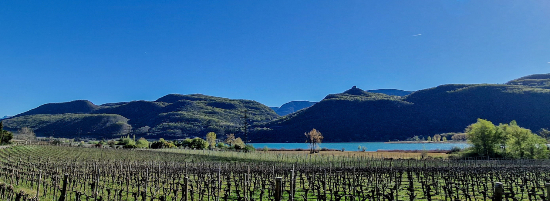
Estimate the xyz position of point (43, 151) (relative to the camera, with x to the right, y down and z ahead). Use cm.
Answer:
(-3991, 884, 5802)

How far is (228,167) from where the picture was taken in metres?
30.2

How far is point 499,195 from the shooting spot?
12.2ft

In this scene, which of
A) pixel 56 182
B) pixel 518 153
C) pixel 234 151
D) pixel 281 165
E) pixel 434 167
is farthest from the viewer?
pixel 234 151

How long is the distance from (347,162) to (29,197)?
116ft

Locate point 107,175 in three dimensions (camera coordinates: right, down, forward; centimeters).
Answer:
(-1316, 599, 2608)

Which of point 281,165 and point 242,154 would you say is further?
point 242,154

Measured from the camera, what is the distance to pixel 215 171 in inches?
1141

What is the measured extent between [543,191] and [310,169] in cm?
1989

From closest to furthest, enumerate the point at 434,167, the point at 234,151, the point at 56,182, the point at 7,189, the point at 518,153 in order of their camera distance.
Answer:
the point at 7,189, the point at 56,182, the point at 434,167, the point at 518,153, the point at 234,151

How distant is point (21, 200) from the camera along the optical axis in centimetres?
1415

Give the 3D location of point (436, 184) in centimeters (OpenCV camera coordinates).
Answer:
(912, 476, 1683)

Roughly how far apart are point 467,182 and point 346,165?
21.9 m

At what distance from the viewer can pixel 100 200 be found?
10673mm

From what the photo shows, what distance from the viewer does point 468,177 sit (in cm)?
2009

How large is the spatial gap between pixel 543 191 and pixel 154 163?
35070mm

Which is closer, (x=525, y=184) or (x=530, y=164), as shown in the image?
(x=525, y=184)

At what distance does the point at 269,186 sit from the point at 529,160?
140ft

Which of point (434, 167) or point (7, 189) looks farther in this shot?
point (434, 167)

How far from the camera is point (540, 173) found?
19882 millimetres

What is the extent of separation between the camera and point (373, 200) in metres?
12.0

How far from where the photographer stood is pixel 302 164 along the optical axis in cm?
3929

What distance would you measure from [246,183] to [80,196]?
20.3 feet
